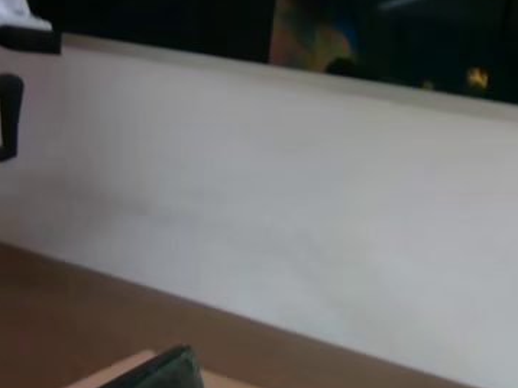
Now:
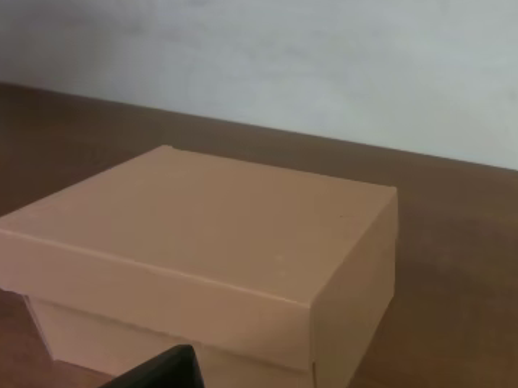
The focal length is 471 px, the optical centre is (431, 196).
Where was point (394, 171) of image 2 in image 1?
[354, 378]
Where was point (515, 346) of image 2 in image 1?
out of view
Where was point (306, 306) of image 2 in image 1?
out of view
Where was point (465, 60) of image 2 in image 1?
[432, 279]
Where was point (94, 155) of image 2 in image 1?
[60, 331]
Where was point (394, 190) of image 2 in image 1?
out of view
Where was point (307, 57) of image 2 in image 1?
[290, 257]
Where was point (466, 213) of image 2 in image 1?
out of view
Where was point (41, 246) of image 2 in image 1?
out of view
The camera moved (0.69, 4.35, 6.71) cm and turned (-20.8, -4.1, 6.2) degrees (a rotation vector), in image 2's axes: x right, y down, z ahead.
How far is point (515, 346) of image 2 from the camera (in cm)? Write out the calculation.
In image 1: out of view, so can't triangulate
Estimated depth: about 34.3 cm
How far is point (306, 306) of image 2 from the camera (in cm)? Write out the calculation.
In image 1: out of view, so can't triangulate
Estimated depth: about 22.2 cm
